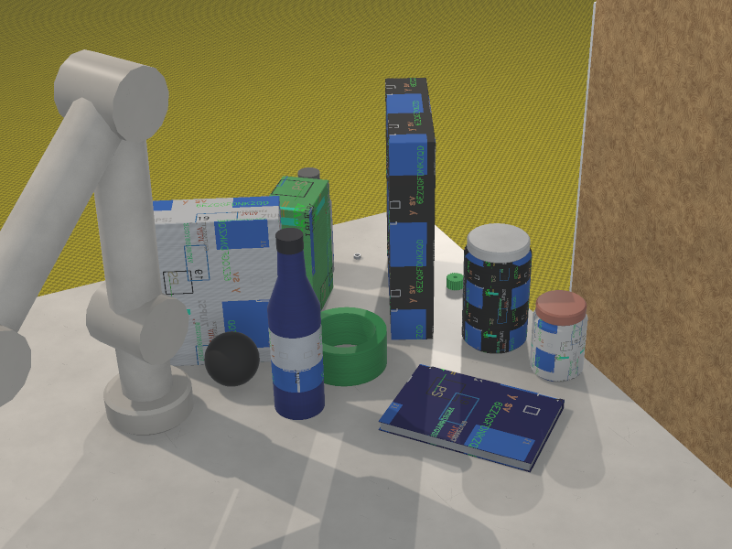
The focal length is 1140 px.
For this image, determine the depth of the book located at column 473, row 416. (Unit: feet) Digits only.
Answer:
4.3
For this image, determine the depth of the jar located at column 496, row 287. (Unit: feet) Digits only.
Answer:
4.5
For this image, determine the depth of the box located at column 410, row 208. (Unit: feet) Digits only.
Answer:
4.5
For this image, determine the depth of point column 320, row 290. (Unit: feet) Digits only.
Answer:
5.0
